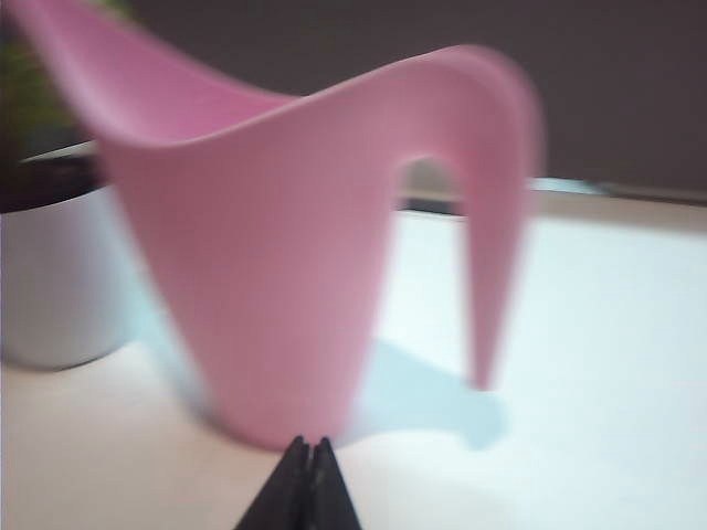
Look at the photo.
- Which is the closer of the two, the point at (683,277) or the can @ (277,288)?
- The can @ (277,288)
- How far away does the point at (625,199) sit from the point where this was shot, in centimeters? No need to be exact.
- About 66 cm
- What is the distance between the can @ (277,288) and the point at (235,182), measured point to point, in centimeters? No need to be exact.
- About 5 cm
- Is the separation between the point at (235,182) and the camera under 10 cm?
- No
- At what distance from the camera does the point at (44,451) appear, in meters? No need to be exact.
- About 0.30 m
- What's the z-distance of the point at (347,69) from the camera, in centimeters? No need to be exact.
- About 73 cm
